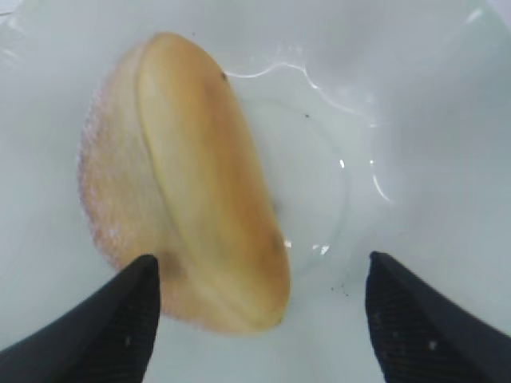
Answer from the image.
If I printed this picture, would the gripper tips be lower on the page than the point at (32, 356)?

No.

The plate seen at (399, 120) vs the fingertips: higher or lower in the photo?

In the photo, the plate seen at (399, 120) appears higher than the fingertips.

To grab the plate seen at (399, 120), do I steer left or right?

Right, no doubt.

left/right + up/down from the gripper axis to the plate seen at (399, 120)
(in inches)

Move the gripper 2.5 in to the right and 1.3 in up.

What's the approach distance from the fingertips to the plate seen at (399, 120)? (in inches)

Roughly 3.2 in ahead of the tips.

